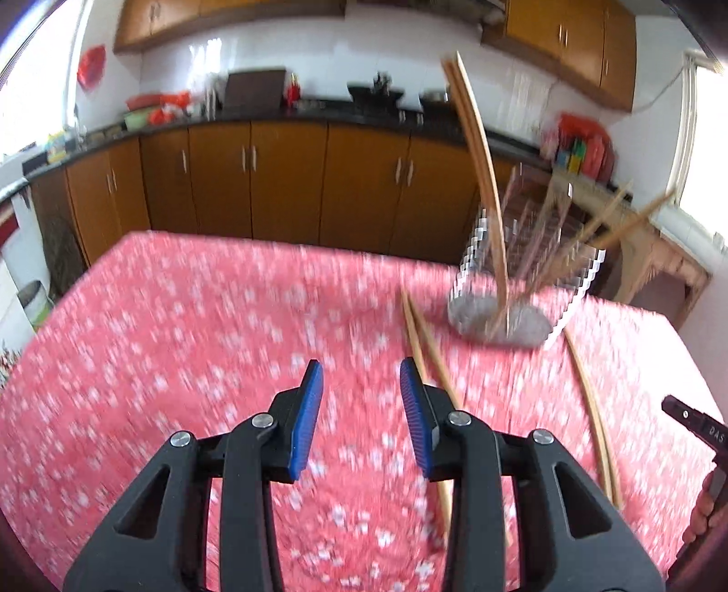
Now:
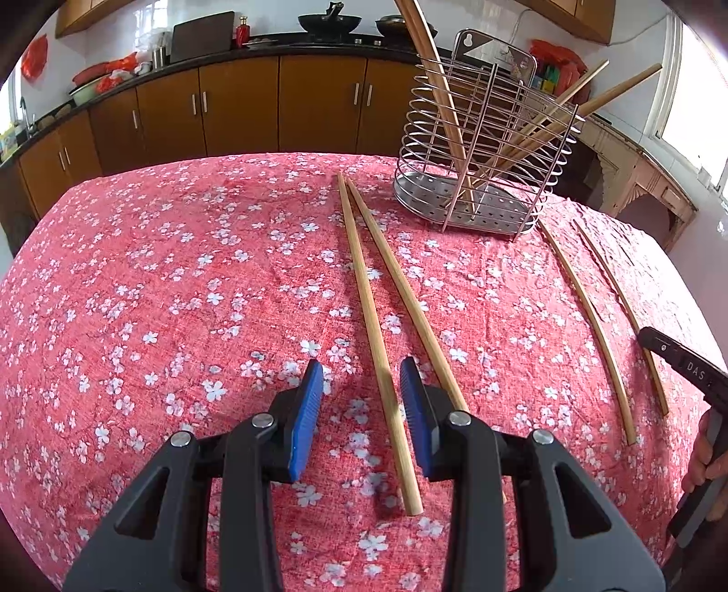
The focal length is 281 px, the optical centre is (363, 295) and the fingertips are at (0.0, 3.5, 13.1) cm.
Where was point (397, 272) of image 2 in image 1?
[449, 384]
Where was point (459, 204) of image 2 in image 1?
[497, 323]
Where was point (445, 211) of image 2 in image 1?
[486, 330]
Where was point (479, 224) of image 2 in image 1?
[511, 340]
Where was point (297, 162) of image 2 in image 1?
[364, 269]
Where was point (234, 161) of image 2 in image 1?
[307, 257]
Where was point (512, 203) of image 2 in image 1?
[539, 316]
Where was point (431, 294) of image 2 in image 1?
[472, 401]
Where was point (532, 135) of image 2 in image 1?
[564, 265]
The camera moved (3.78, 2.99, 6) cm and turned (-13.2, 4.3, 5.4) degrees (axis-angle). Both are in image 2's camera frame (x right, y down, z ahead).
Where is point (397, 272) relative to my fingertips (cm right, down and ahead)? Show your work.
Match in image 1: (449, 384)
Lens distortion: too large to triangulate
Depth ≈ 17.1 cm
Right of the camera = (x - centre x) × depth / focal length = (397 - 363) × 17.1 / 281 = 2.1 cm
Down from the camera = (y - centre y) × depth / focal length = (272 - 295) × 17.1 / 281 = -1.4 cm
From the fingertips = (right, down, depth) - fingertips = (2.1, -1.4, 17.1) - (0.0, 3.5, 13.1) = (2.1, -4.9, 4.0) cm
Would closing now pinch that exact spot? no
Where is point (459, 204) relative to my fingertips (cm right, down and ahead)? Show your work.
Match in image 1: (497, 323)
Lens distortion: too large to triangulate
Depth ≈ 23.0 cm
Right of the camera ≈ 8.5 cm
Down from the camera ≈ -8.1 cm
From the fingertips = (right, down, depth) - fingertips = (8.5, -8.1, 23.0) - (0.0, 3.5, 13.1) = (8.5, -11.6, 9.9) cm
Would closing now pinch that exact spot? no
